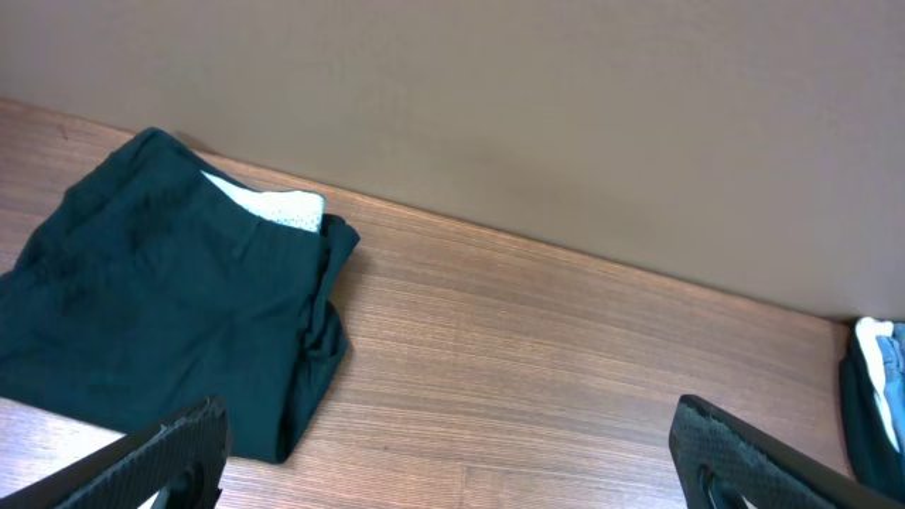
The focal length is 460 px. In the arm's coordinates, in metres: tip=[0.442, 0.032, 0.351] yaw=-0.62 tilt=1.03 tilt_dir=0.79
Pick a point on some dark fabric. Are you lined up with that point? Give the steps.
Dark fabric: at (167, 311)
Where the gripper would land if lowered vertically: (339, 507)
Error right in the image: about -0.173 m
Error up in the image: about 0.148 m
Image right, in the arm's axes = (cos(yaw), sin(yaw)) = (cos(-0.62), sin(-0.62)) = (0.814, -0.581)
Image up, in the arm's axes = (-sin(yaw), cos(yaw)) = (0.581, 0.814)
Move = error right * image right + error up * image up = -0.173 * (0.814, -0.581) + 0.148 * (0.581, 0.814) = (-0.055, 0.221) m
New position = tip + move = (0.442, 0.032) + (-0.055, 0.221) = (0.387, 0.253) m
Distance to move = sqrt((-0.055)^2 + 0.221^2) = 0.228 m
Lined up (within 0.02 m)? 0.228 >= 0.02, so no
